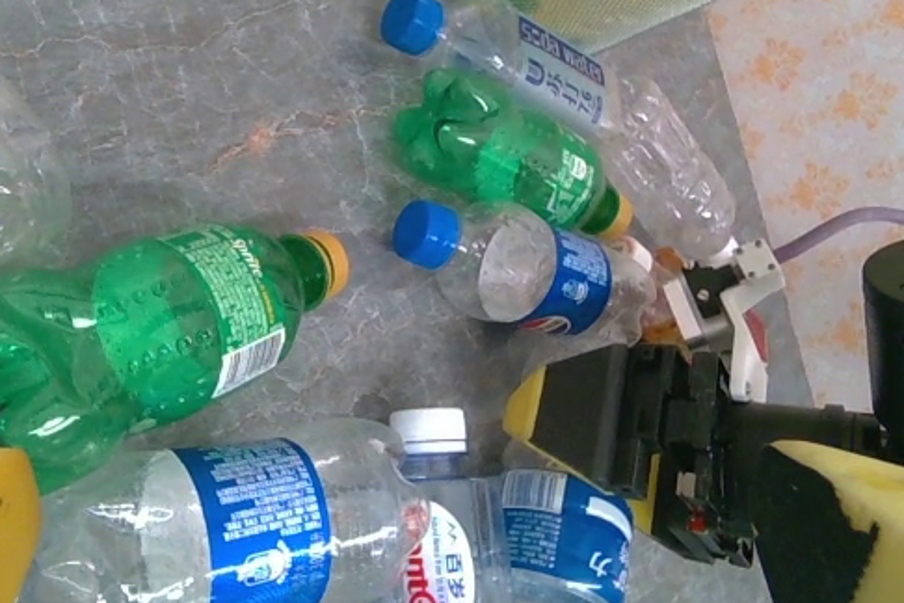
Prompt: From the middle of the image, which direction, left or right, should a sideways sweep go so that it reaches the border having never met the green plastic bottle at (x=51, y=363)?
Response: right

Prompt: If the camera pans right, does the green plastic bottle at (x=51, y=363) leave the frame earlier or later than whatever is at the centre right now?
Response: earlier

